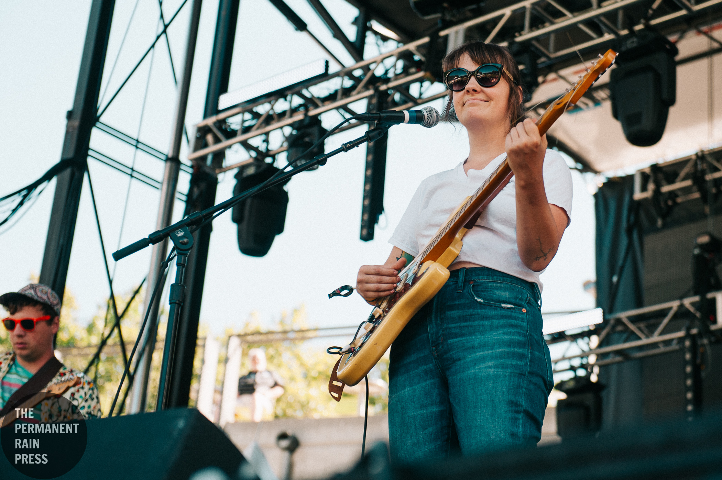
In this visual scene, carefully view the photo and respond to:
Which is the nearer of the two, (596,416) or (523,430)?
(523,430)

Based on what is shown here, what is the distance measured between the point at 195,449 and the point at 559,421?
585cm

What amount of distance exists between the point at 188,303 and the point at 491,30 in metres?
3.34

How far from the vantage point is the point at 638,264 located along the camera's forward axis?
7.75 m

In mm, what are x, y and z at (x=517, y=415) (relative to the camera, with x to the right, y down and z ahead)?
(326, 366, 1498)

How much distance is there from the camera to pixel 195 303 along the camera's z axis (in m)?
5.26

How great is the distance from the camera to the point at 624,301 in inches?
301

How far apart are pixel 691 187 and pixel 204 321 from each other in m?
23.9

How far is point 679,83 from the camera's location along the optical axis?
7383 mm

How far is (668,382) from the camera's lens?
694 cm

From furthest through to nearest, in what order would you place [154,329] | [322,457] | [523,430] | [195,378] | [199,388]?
1. [195,378]
2. [199,388]
3. [322,457]
4. [154,329]
5. [523,430]

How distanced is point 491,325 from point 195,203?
4.56 m

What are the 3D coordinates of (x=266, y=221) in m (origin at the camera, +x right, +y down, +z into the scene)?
(-0.76, -0.15, 5.78)

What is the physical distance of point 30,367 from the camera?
3070mm

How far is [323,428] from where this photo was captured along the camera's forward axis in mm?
7609

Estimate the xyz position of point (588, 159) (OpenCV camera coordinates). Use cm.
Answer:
(280, -99, 881)

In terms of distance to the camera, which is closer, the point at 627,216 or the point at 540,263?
the point at 540,263

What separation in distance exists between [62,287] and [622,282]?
19.0ft

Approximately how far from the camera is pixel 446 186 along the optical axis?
1.90 m

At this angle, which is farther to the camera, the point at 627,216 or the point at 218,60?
the point at 627,216

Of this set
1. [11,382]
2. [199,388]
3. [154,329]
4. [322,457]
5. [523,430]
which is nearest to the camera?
[523,430]

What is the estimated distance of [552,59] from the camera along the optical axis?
5523 millimetres

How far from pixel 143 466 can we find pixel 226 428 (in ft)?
25.9
